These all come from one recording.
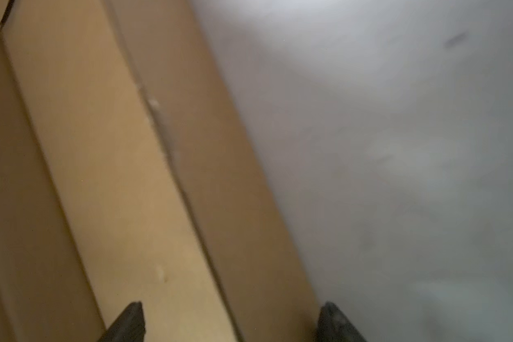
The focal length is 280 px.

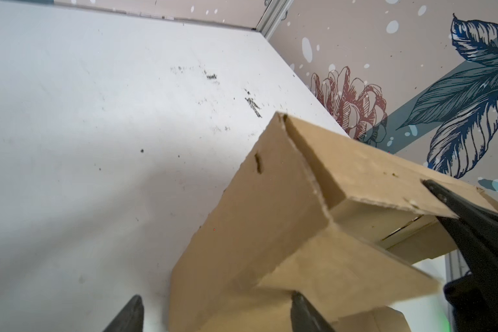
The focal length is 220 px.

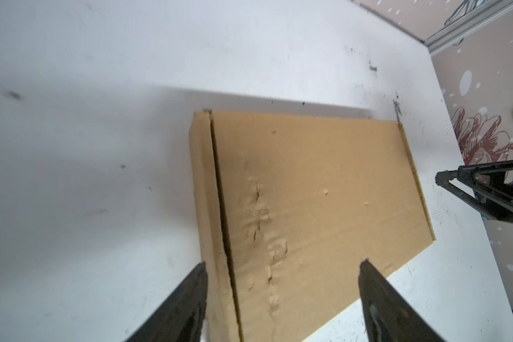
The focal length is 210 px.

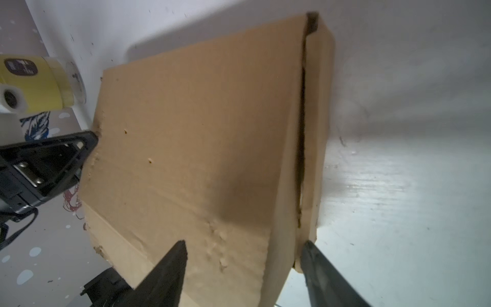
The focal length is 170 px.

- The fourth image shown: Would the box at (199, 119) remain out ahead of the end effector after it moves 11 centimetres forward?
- no
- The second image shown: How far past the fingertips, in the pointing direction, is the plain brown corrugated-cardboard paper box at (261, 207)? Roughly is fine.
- 2 centimetres forward.
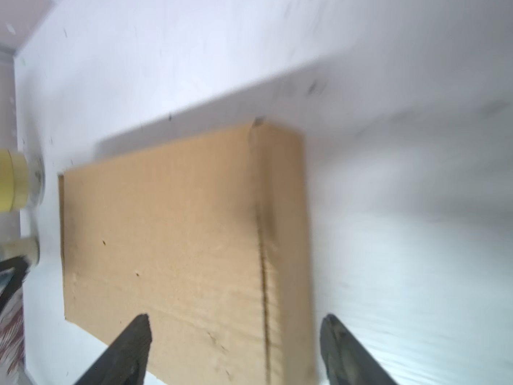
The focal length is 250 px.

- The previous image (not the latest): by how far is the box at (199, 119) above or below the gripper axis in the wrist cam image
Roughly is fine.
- Moving 5 centimetres up aligns it.
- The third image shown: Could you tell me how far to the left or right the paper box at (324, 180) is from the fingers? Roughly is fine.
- Best guess: 4 centimetres right.
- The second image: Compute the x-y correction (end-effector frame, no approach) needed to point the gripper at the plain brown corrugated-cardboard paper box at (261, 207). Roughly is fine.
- Go 2 centimetres right and 3 centimetres up.
